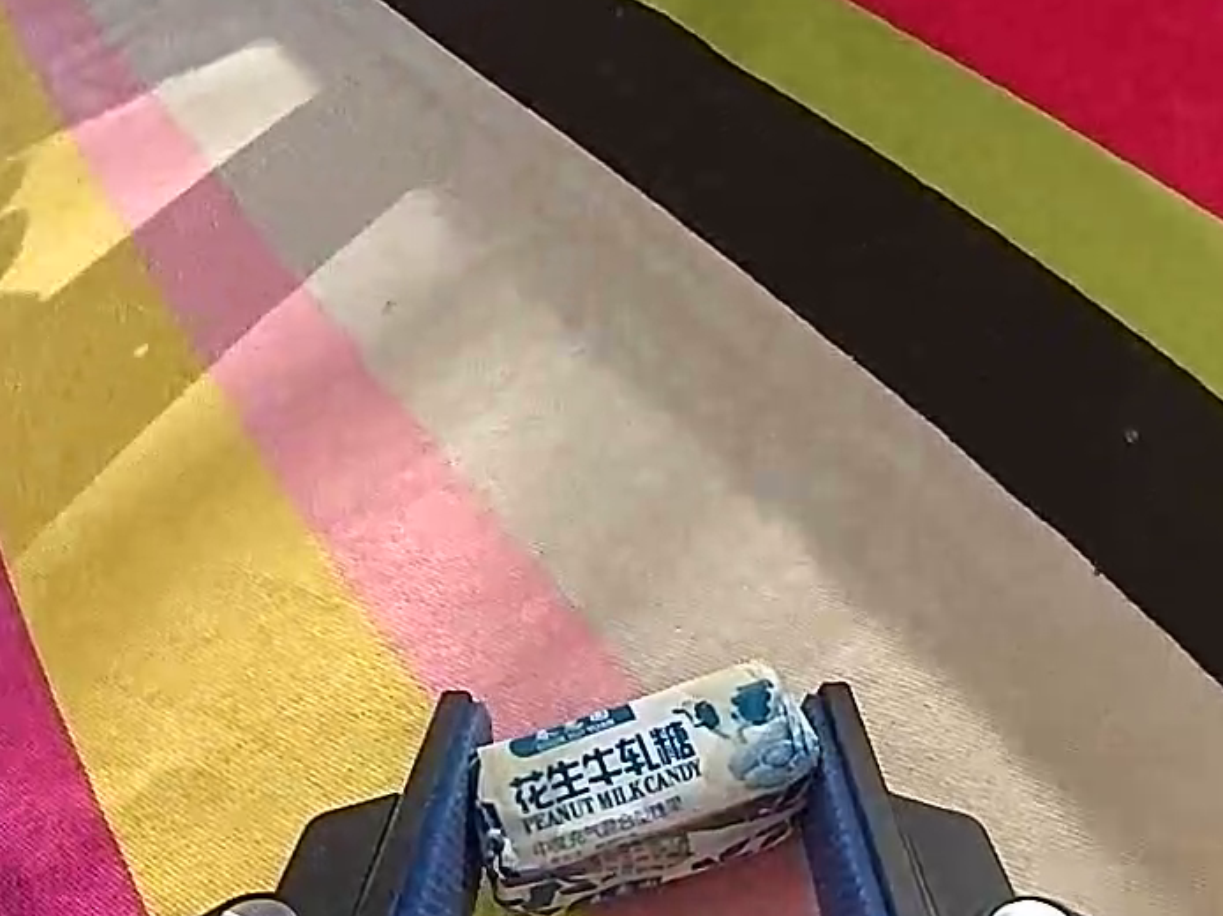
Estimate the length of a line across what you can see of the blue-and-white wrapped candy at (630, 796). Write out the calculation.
Real size ≈ 3.6 cm
Edges: (483, 844), (817, 737)
Size in the image = sqrt((817 - 483)^2 + (844 - 737)^2) = 351 px
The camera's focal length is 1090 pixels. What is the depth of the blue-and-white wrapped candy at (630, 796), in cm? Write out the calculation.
Depth = focal length * real size / size in the image = 1090 * 3.6 / 351 = 11.2 cm
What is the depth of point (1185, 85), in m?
0.204
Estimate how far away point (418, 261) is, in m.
0.187
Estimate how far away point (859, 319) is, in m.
0.175
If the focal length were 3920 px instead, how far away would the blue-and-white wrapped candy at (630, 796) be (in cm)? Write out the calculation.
Depth = focal length * real size / size in the image = 3920 * 3.6 / 351 = 40.2 cm
